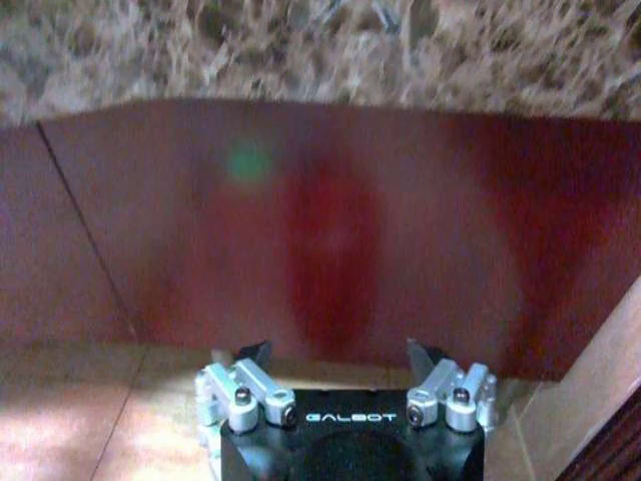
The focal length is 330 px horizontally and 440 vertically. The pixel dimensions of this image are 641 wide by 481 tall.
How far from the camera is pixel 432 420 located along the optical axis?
123mm

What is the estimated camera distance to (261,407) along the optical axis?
12.9cm

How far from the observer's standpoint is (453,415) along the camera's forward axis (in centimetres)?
12.1
